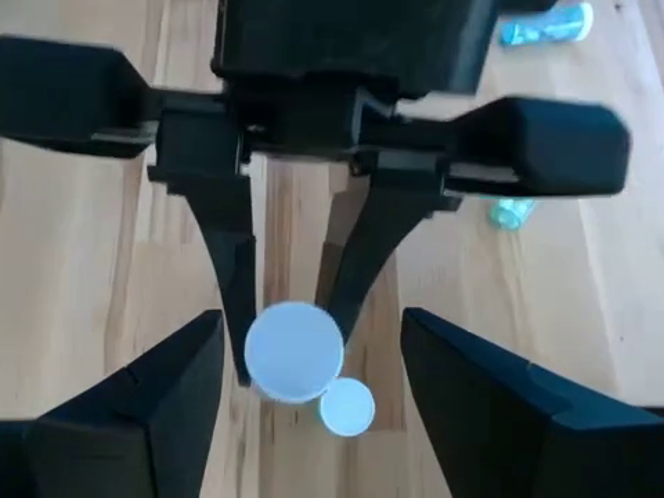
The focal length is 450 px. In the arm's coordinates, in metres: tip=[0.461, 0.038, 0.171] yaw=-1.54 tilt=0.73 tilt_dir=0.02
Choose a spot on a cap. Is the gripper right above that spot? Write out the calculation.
Cap: at (293, 353)
Where the gripper would land: (317, 333)
Offset right in the picture ~ -0.006 m
Offset up in the picture ~ -0.005 m
Picture right, in the arm's axes = (cos(yaw), sin(yaw)) = (cos(-1.54), sin(-1.54)) = (0.031, -1.000)
Picture up, in the arm's axes = (-sin(yaw), cos(yaw)) = (1.000, 0.031)
Move = offset right * picture right + offset up * picture up = -0.006 * (0.031, -1.000) + (-0.005) * (1.000, 0.031) = (-0.005, 0.006) m
New position = tip + move = (0.461, 0.038) + (-0.005, 0.006) = (0.456, 0.044) m
Length of the move = sqrt((-0.005)**2 + 0.006**2) = 0.008 m
Lined up (within 0.02 m)? 0.008 < 0.02, so yes
